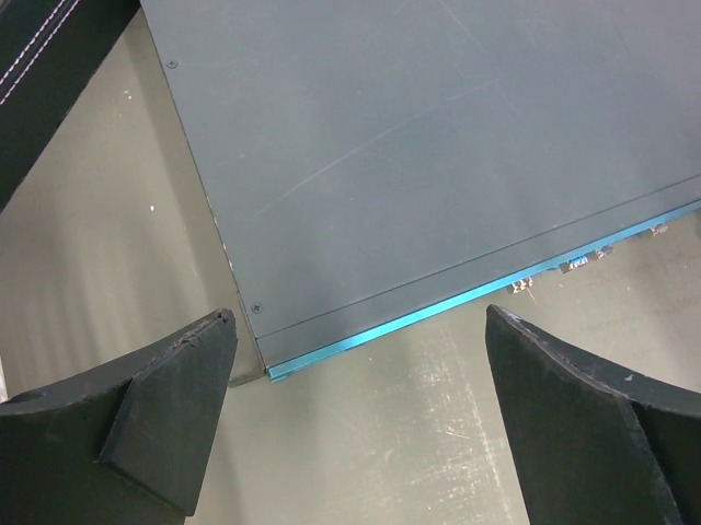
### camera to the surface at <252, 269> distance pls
22.2 centimetres.

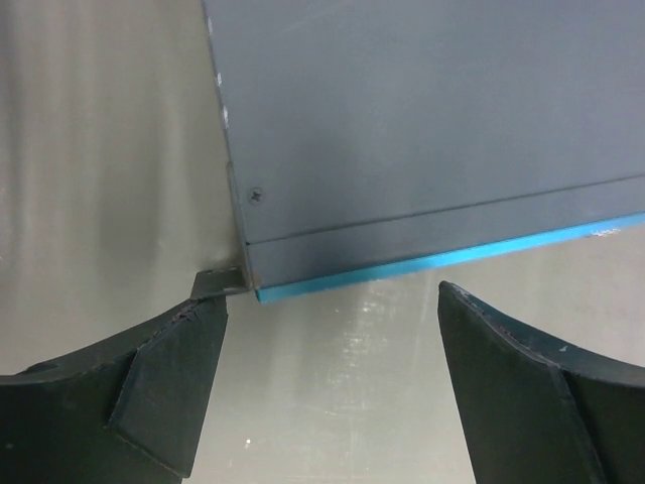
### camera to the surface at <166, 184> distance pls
15.7 centimetres.

